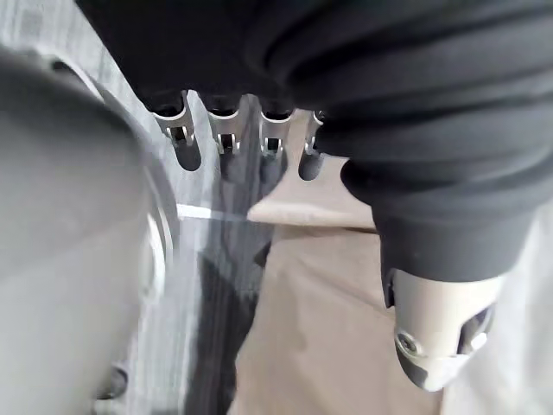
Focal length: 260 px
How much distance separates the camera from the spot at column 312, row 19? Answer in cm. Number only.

4.4

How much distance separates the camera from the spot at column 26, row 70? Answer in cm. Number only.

8.7

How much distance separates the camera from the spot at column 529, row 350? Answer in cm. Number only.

18.0

